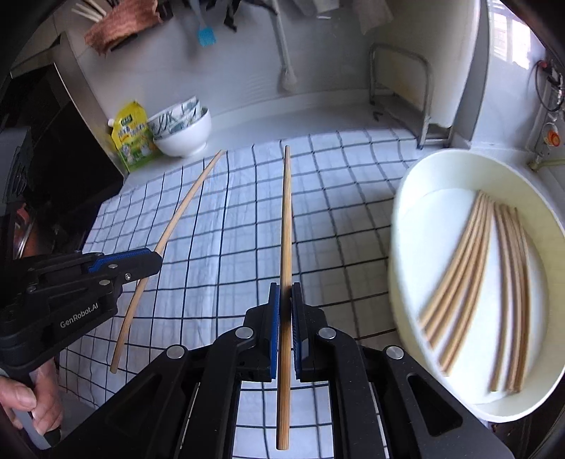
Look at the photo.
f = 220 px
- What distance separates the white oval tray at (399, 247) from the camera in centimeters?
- 13.4 centimeters
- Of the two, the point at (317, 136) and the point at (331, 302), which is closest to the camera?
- the point at (331, 302)
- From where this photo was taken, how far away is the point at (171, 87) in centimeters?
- 35.7 centimeters
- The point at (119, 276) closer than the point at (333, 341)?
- no
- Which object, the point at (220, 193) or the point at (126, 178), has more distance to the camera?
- the point at (126, 178)
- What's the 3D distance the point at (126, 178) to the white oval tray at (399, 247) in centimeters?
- 62.7 centimeters
